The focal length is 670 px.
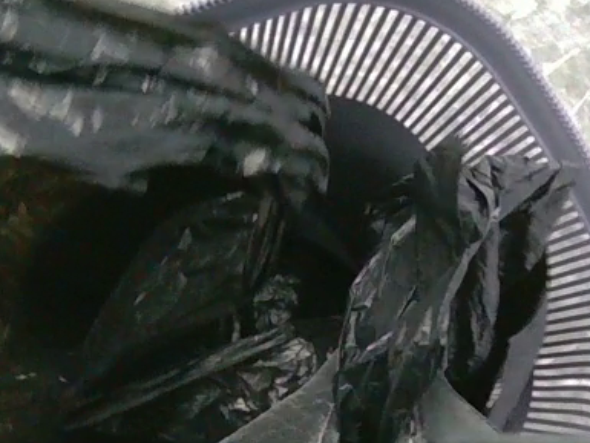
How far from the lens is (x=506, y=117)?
0.286m

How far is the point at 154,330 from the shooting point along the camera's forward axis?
0.696 ft

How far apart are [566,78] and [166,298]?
20.60 inches

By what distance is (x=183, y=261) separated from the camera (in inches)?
8.32

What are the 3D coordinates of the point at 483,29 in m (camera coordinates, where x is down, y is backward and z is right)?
(-0.079, -0.269, 0.078)

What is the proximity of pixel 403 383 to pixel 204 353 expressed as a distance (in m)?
0.136

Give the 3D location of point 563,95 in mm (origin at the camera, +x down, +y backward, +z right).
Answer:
(-120, -607, 254)

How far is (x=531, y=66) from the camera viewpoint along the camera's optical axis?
266 millimetres

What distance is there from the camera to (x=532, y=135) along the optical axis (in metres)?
0.280

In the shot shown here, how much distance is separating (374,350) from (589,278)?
0.211 metres

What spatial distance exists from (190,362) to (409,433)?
0.496 feet

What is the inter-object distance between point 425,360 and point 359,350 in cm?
1.2

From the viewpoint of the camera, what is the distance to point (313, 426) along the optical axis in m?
0.089

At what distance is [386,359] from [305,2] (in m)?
0.194

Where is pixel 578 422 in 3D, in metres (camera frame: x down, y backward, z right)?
(0.093, -0.287, 0.131)

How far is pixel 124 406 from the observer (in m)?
0.218

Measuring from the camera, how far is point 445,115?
1.064 feet

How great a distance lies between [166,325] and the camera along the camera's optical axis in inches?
8.42
